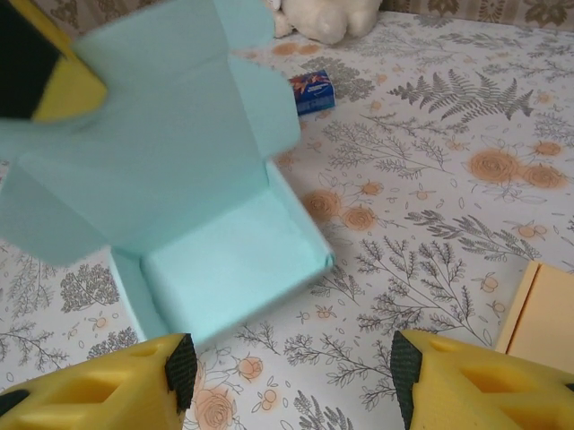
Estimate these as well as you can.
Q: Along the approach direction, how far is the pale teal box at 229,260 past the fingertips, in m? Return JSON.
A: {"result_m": 0.194}
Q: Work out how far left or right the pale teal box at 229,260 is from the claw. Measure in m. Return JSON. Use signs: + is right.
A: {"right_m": -0.053}
